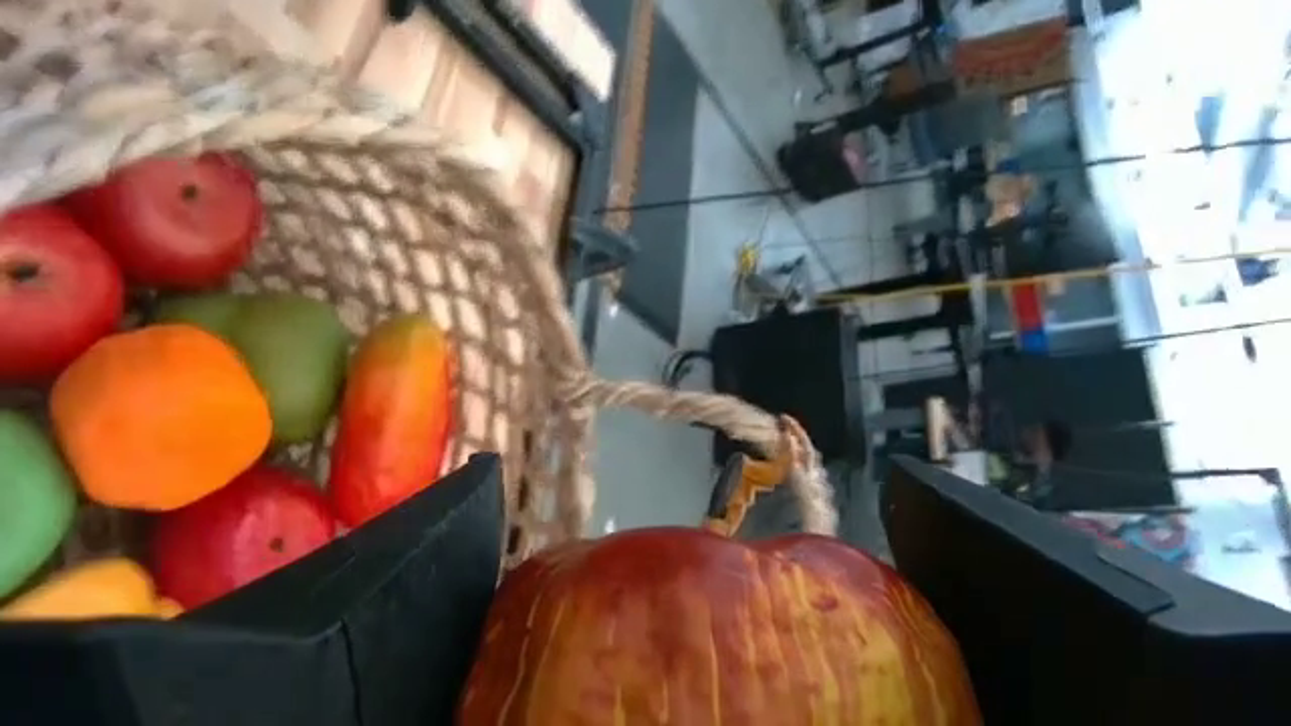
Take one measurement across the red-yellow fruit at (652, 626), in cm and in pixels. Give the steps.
Actual size: about 5.6 cm
Endpoints: (487, 626), (943, 626)
Size in the image = 943 - 487 = 456 px
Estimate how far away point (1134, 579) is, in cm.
6.5
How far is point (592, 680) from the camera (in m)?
0.068
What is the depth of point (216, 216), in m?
0.305
